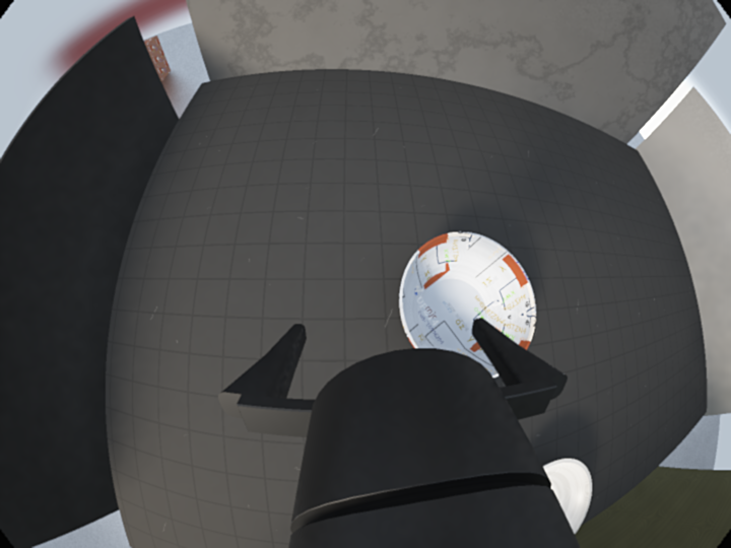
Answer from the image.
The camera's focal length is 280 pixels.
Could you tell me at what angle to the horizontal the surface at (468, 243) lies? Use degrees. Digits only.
70
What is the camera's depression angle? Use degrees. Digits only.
70
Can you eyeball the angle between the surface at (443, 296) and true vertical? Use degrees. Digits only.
90
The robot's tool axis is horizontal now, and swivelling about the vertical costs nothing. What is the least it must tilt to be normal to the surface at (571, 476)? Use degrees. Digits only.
45
